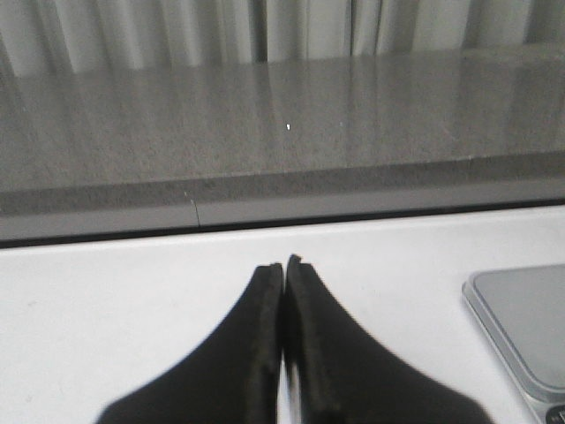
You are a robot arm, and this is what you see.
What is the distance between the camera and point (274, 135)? Approximately 66.8 cm.
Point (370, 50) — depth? Roughly 109.9 cm from the viewpoint.
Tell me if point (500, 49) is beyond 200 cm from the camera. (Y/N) N
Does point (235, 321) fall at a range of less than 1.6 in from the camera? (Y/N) N
